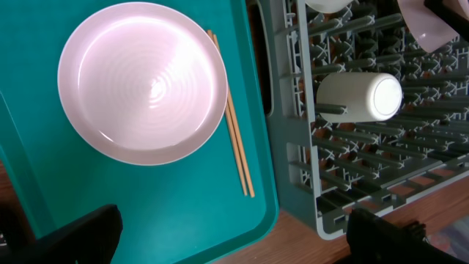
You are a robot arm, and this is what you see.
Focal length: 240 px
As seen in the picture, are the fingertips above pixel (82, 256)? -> yes
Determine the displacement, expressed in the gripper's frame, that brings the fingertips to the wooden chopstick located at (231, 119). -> left: 0.5 cm / down: 5.9 cm / forward: 24.0 cm
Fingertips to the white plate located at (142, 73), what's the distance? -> roughly 24.4 cm
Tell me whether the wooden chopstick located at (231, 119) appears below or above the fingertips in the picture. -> above
